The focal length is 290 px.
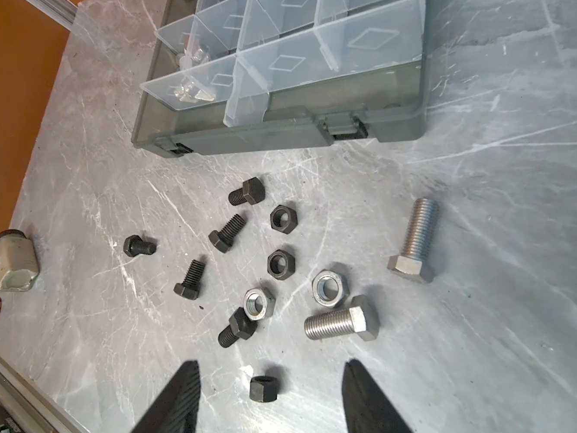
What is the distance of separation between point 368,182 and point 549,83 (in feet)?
0.40

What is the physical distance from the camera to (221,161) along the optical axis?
12.25 inches

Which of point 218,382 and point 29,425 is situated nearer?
point 218,382

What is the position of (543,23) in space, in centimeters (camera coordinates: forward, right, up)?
(19.8, 16.6, 11.8)

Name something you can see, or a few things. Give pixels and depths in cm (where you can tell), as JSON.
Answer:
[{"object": "glass jar", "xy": [16, 263]}, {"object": "black nut", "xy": [264, 388], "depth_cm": 21.4}]

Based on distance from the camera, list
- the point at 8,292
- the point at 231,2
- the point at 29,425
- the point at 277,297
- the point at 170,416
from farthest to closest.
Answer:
1. the point at 8,292
2. the point at 29,425
3. the point at 231,2
4. the point at 277,297
5. the point at 170,416

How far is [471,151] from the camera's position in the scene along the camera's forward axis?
202 mm

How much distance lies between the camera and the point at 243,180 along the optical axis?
0.29 metres

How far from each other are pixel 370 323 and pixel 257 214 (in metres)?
0.13

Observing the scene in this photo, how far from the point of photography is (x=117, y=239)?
37.4 cm

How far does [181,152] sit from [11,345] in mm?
445

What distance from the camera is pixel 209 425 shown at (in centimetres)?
25.1

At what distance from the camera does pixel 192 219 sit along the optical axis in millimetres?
313

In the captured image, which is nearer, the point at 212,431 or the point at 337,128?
the point at 337,128

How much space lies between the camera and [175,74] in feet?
0.94

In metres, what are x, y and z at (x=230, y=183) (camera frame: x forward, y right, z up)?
(0.298, -0.061, 0.032)

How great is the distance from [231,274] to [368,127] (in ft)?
0.55

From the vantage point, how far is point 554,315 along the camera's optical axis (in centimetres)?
16.7
